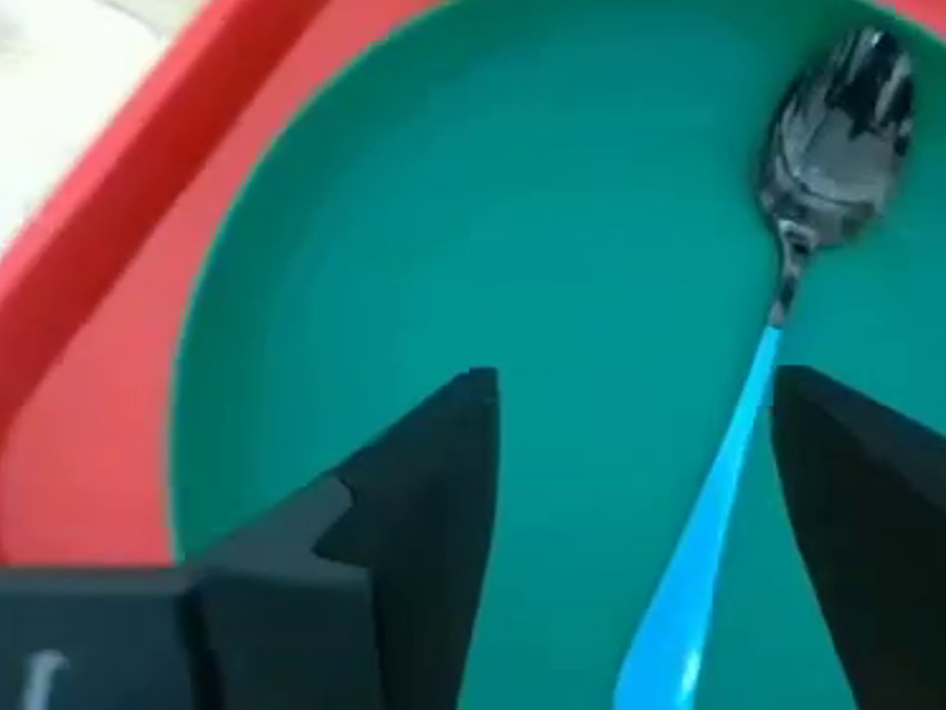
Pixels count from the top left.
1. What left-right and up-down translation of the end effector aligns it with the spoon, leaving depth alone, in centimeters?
right by 7.4 cm / up by 0.6 cm
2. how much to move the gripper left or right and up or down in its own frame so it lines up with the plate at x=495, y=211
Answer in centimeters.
left by 2.8 cm / down by 2.0 cm
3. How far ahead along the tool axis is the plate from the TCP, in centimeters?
14.5 cm
